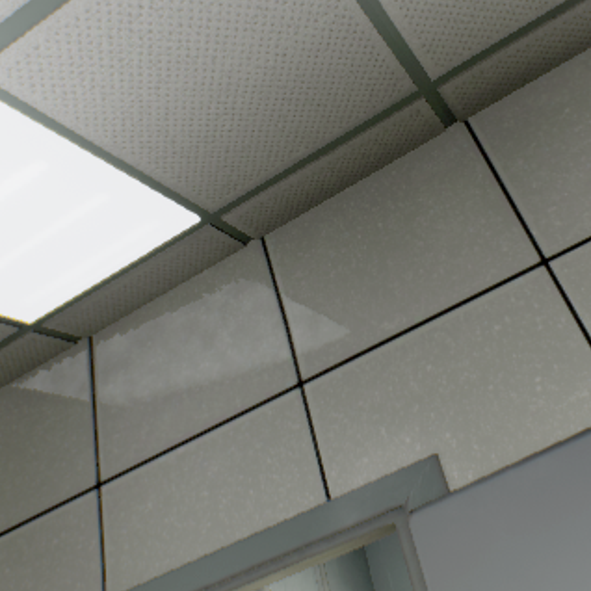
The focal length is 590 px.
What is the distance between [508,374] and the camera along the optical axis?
184 cm

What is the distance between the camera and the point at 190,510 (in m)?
2.40

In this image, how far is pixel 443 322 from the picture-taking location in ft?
6.62

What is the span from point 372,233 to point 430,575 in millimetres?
1149

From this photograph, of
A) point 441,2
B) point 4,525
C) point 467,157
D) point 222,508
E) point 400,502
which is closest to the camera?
point 441,2

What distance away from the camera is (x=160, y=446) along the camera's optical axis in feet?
8.45

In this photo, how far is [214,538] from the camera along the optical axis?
230 centimetres

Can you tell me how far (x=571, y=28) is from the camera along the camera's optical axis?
187 centimetres

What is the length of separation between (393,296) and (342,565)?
402cm

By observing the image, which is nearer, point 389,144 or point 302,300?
point 389,144

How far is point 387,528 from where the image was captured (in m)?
2.01

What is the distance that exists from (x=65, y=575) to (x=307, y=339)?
1306 mm

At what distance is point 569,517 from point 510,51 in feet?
4.83

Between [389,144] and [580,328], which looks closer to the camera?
[580,328]

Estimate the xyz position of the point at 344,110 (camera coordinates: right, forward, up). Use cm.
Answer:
(18, 204, 66)

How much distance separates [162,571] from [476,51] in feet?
7.04

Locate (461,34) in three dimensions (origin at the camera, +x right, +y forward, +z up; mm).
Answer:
(554, 1819, 872)

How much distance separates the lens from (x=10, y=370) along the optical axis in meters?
3.16

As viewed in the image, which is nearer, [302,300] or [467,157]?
[467,157]

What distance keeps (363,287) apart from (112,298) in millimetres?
1178

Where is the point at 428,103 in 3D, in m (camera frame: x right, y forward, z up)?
(0.50, 2.10, 0.72)

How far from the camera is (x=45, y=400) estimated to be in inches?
121

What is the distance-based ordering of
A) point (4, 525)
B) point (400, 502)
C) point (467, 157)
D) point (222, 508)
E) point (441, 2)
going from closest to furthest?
point (441, 2), point (400, 502), point (467, 157), point (222, 508), point (4, 525)
